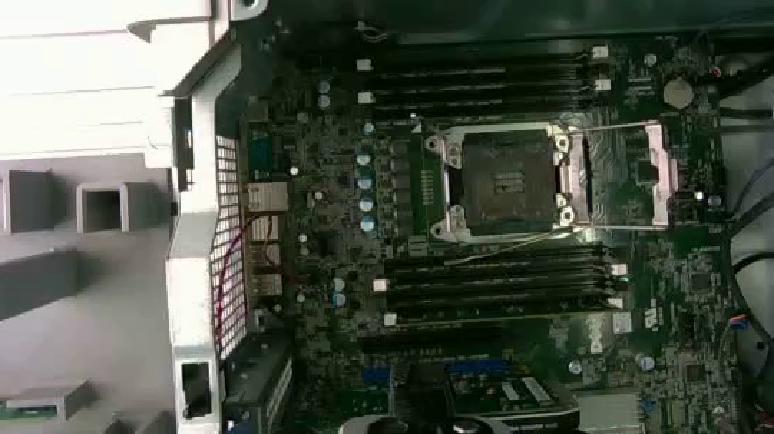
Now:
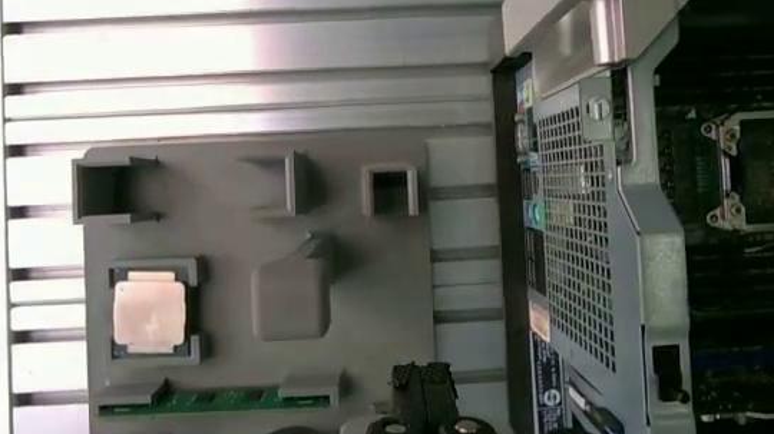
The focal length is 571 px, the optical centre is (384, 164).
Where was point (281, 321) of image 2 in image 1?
out of view
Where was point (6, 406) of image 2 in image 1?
out of view
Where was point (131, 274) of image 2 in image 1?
out of view
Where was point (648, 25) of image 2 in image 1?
[184, 58]
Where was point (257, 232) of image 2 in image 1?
[3, 248]
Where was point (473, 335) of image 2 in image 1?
hidden
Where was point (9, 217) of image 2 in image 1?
out of view
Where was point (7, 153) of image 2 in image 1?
out of view
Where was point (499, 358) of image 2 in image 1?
hidden
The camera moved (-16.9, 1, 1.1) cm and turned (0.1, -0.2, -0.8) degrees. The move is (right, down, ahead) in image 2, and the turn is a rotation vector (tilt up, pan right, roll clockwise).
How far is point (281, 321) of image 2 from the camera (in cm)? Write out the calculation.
Same point in image 1: out of view, so can't triangulate
Depth ≈ 21.9 cm
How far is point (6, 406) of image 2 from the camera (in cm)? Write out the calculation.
Same point in image 1: out of view, so can't triangulate
Depth ≈ 35.8 cm
